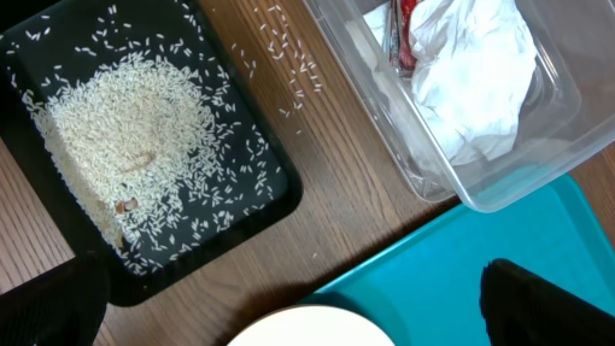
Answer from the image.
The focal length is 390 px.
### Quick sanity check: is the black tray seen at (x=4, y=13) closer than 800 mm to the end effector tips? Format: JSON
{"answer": true}

